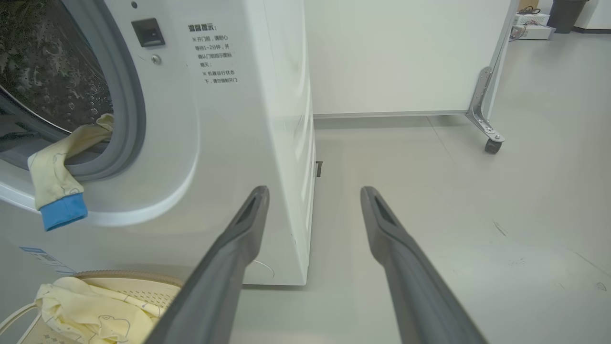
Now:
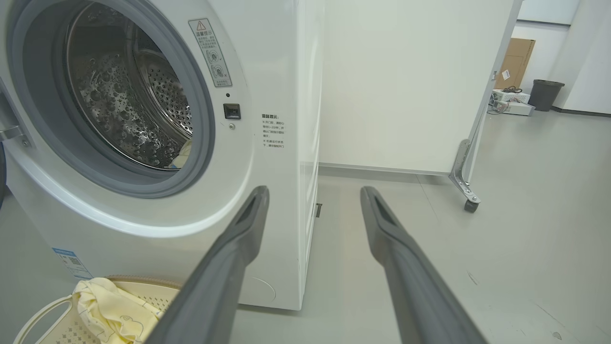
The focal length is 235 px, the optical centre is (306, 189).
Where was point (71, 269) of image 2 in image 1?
[49, 265]
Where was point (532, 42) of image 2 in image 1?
out of view
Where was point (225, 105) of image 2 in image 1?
[135, 24]
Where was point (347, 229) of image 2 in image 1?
[352, 187]
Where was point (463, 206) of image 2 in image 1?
[483, 147]
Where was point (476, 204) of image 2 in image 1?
[499, 144]
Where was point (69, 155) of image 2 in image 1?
out of view
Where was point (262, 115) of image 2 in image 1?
[190, 28]
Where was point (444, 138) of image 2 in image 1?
[461, 67]
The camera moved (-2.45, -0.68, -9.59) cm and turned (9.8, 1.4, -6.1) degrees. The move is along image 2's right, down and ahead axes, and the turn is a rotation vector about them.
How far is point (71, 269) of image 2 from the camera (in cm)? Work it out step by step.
In image 1: (49, 265)
Lens distortion: too large to triangulate
Estimated depth ≈ 50.5 cm
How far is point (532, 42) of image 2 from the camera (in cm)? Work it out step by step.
In image 1: out of view, so can't triangulate
Estimated depth ≈ 289.4 cm
